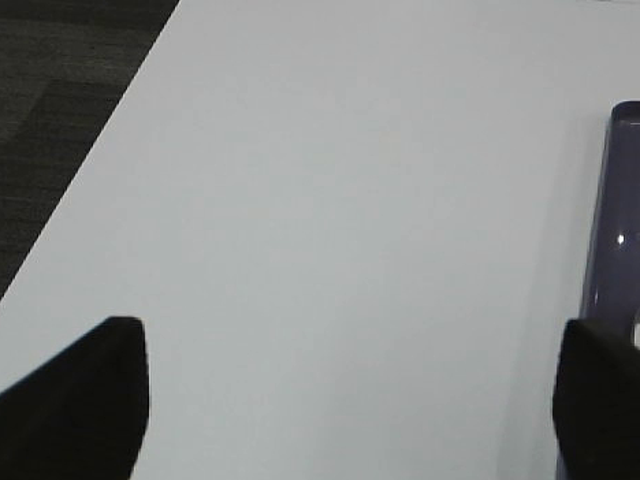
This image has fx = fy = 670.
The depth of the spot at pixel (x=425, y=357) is 40cm.
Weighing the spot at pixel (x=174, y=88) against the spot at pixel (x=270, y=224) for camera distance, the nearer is the spot at pixel (x=270, y=224).
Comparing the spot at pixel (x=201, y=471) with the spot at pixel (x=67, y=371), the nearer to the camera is the spot at pixel (x=67, y=371).
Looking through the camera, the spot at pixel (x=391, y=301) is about 42cm away.
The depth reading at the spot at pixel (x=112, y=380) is 11cm.
